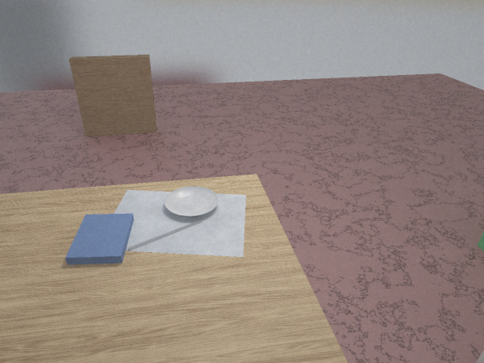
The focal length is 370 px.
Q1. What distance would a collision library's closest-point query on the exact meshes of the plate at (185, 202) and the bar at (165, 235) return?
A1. 15 millimeters

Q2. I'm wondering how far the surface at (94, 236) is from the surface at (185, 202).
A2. 342 millimeters

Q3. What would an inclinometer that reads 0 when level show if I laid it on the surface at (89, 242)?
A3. 0°

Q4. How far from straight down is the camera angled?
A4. 60°

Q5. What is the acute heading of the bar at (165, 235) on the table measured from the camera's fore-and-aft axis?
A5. 52°

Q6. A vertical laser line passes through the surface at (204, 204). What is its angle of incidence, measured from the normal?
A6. 2°

